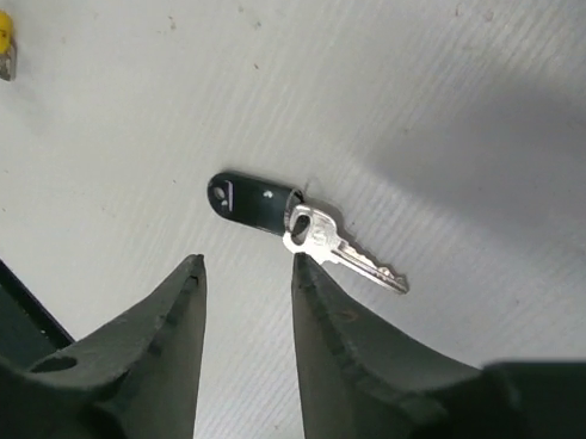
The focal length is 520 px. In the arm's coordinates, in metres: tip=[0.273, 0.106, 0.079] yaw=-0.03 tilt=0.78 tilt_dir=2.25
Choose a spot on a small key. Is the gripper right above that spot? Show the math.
Small key: at (316, 241)
Spot straight below the gripper: (335, 208)
Gap right in the image: about -0.007 m
Gap up in the image: about -0.014 m
Image right, in the arm's axes = (cos(yaw), sin(yaw)) = (cos(-0.03), sin(-0.03)) = (1.000, -0.030)
Image up, in the arm's axes = (-sin(yaw), cos(yaw)) = (0.030, 1.000)
Move = gap right * image right + gap up * image up = -0.007 * (1.000, -0.030) + (-0.014) * (0.030, 1.000) = (-0.007, -0.014) m
Goal = tip + move = (0.273, 0.106) + (-0.007, -0.014) = (0.266, 0.092) m
Length of the move = sqrt((-0.007)^2 + (-0.014)^2) = 0.016 m
Lined up (within 0.02 m)? 0.016 < 0.02, so yes
